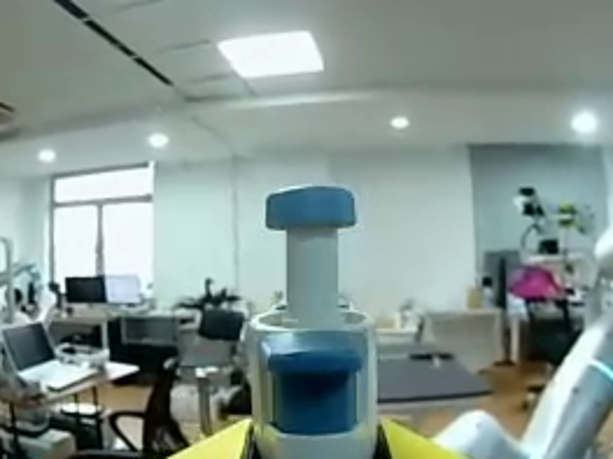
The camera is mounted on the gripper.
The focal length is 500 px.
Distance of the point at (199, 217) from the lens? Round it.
Roughly 5.51 metres

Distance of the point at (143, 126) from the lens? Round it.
Roughly 4.30 metres

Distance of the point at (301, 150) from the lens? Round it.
Roughly 5.40 metres

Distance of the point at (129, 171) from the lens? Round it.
Roughly 5.67 metres

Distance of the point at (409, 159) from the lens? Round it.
Roughly 5.27 metres

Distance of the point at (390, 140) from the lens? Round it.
Roughly 5.16 metres

